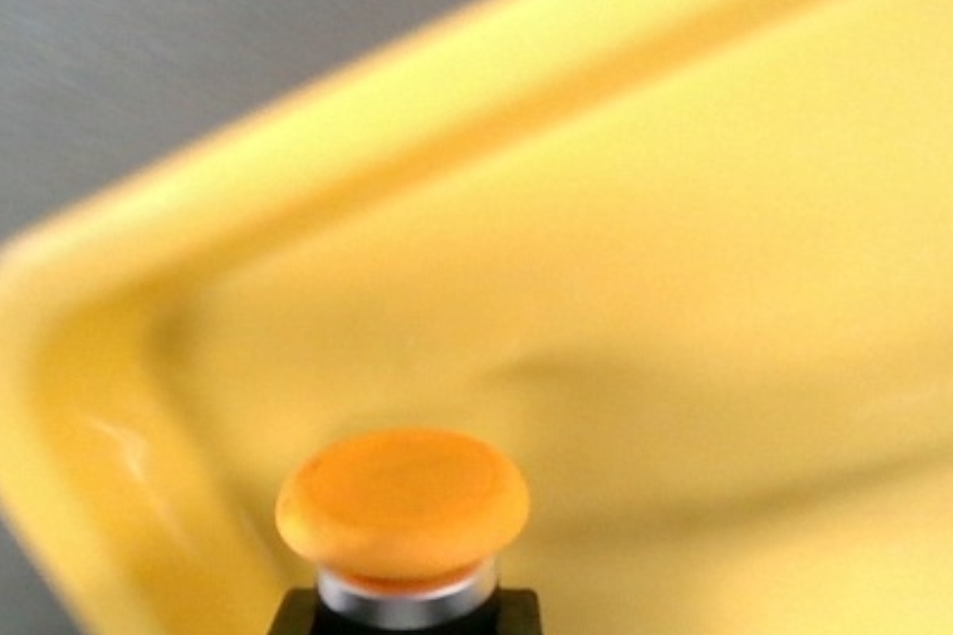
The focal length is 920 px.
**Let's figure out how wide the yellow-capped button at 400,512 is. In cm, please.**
3.8 centimeters.

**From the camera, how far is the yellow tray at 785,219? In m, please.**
0.171 meters.

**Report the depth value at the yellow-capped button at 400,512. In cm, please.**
13.5 centimeters.

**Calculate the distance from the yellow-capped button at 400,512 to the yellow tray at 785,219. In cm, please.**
9.1 centimeters.

